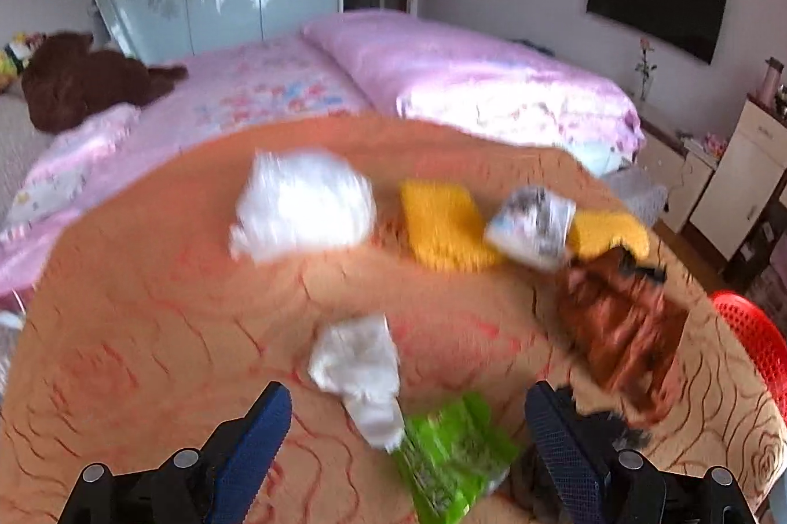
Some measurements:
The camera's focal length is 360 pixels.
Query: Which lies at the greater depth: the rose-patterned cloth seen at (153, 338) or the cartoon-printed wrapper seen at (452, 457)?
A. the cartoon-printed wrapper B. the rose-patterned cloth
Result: B
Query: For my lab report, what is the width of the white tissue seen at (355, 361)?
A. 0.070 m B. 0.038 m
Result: B
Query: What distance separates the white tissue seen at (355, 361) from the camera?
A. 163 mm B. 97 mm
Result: A
